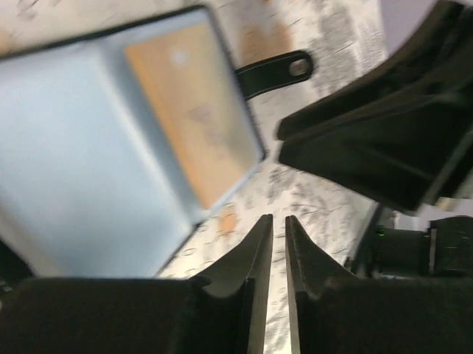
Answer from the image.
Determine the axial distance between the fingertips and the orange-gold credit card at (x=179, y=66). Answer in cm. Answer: 5.9
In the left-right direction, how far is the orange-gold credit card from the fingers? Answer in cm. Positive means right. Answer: -4.8
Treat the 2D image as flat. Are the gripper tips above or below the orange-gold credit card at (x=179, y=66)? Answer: below
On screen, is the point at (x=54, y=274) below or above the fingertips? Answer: below
